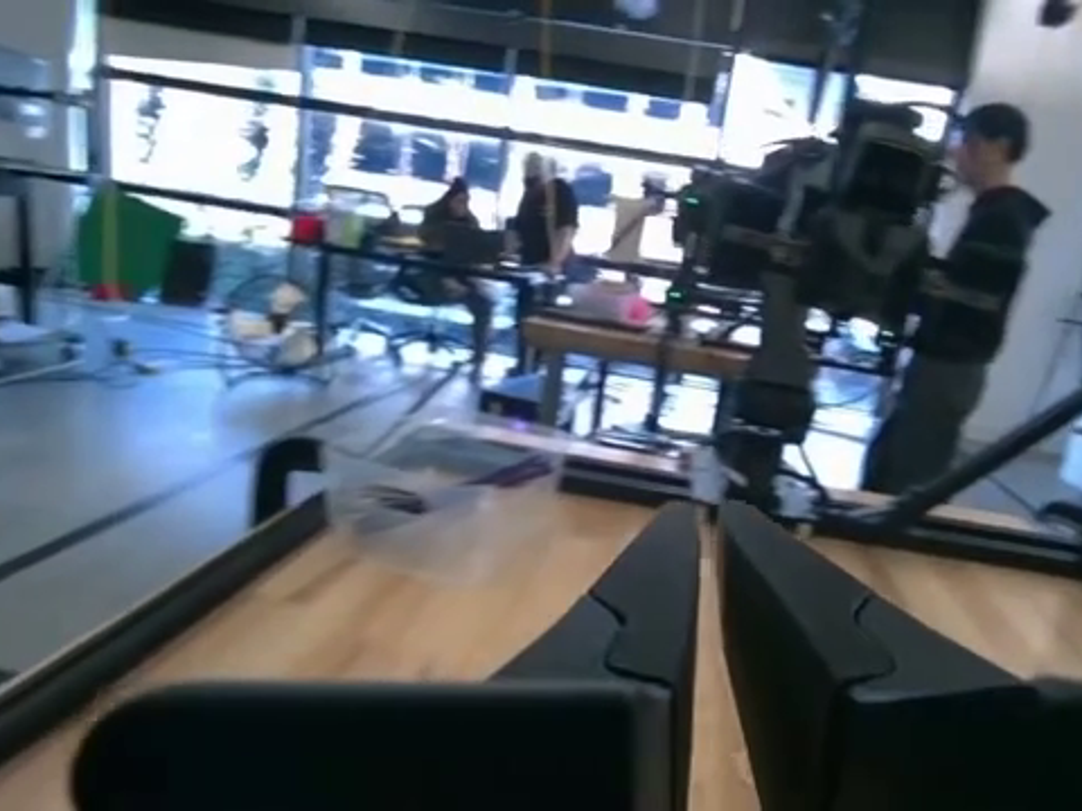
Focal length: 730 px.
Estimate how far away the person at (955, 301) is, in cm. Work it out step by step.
True size ≈ 5.7 cm
Edges: (917, 291), (1008, 317)
Apparent size = √((1008 - 917)² + (317 - 291)²) = 95 px
Distance = focal length × true size / apparent size = 730 × 5.7 / 95 = 43.8 cm
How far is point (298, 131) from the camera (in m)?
3.96
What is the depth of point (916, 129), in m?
0.47
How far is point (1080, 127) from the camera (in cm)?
358.4
